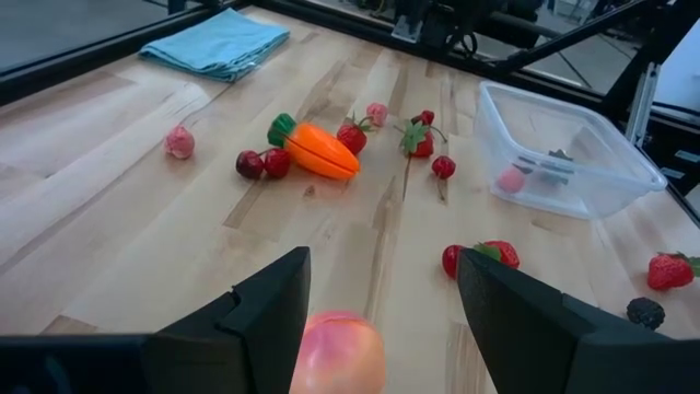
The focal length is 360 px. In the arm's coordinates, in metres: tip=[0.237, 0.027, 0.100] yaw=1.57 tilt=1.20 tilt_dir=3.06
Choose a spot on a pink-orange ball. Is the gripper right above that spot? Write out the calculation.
Pink-orange ball: at (334, 352)
Going straight down, the gripper lands at: (329, 388)
Error right in the image ≈ 0.001 m
Error up in the image ≈ 0.016 m
Image right, in the arm's axes = (cos(yaw), sin(yaw)) = (cos(1.57), sin(1.57)) = (0.001, 1.000)
Image up, in the arm's axes = (-sin(yaw), cos(yaw)) = (-1.000, 0.001)
Move = error right · image right + error up · image up = 0.001 · (0.001, 1.000) + 0.016 · (-1.000, 0.001) = (-0.016, 0.001) m
New position = tip + move = (0.237, 0.027) + (-0.016, 0.001) = (0.221, 0.028) m
Distance to move = √((-0.016)² + 0.001²) = 0.016 m
Lined up (within 0.02 m)? 0.016 < 0.02, so yes
